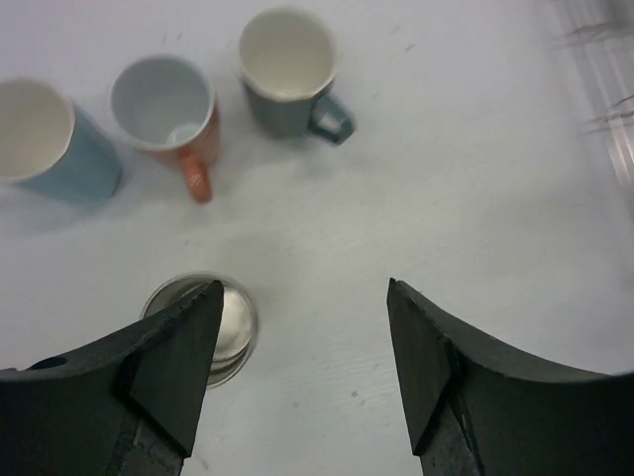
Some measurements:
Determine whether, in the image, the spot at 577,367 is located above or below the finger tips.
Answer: below
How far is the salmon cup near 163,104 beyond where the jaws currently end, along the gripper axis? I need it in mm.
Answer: 215
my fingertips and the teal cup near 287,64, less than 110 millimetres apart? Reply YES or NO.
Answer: NO
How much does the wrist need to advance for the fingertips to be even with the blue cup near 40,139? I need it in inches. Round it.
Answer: 7
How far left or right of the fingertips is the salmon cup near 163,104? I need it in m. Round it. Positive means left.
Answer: 0.12
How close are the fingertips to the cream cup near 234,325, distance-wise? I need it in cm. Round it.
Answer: 25
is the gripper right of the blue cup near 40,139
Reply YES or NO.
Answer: YES
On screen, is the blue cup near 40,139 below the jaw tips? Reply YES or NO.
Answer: NO
